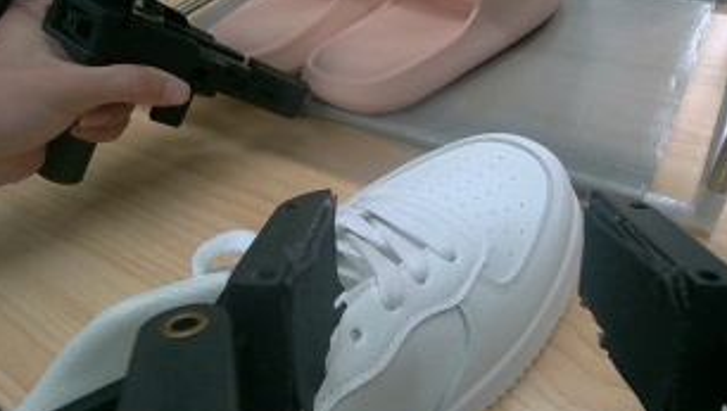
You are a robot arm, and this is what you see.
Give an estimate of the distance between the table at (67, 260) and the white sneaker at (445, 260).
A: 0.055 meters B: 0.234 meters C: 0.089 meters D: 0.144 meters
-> B
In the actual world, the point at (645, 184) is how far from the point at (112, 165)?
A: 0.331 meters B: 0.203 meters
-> A
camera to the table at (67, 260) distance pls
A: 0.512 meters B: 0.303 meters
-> B
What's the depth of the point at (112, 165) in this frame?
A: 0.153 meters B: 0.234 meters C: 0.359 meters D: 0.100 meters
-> C
